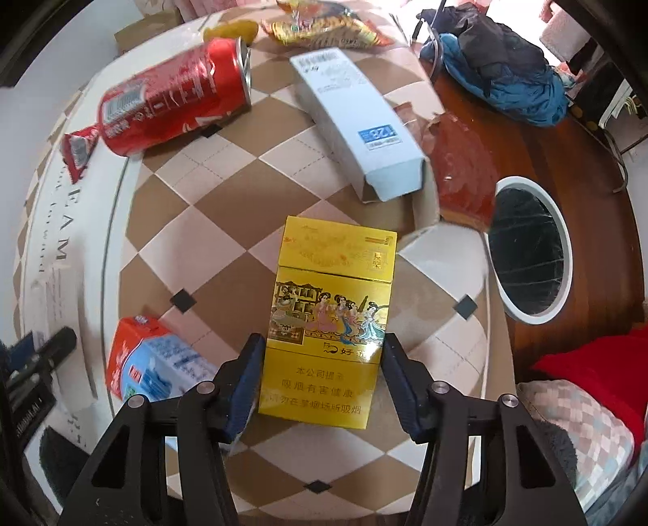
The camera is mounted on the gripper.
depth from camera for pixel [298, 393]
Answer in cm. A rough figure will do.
It's roughly 11 centimetres from the lens.
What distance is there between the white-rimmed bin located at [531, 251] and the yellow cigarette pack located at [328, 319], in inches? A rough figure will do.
About 22 inches.
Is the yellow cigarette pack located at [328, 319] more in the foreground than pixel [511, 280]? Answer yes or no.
yes
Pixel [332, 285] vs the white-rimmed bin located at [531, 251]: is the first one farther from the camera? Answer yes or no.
no
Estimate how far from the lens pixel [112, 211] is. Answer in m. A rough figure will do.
I'd estimate 0.15 metres.
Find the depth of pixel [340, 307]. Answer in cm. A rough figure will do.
Estimated at 11 centimetres.
